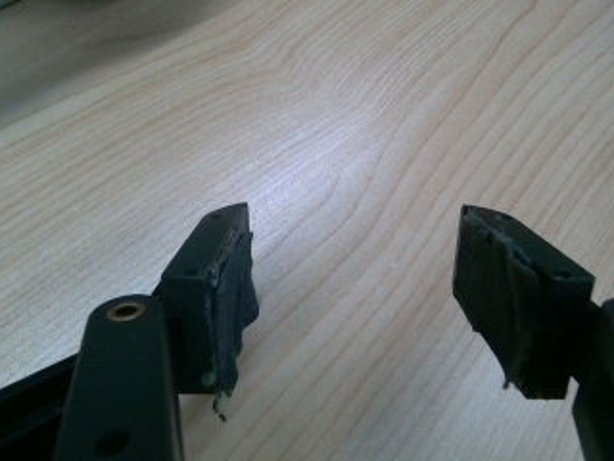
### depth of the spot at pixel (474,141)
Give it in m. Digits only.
0.169

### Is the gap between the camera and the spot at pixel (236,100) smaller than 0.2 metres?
yes

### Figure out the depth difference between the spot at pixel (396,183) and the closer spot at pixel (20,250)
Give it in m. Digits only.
0.034

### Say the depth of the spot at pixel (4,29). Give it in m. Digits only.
0.143

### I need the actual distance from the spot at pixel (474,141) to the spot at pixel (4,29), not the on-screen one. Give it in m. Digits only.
0.177

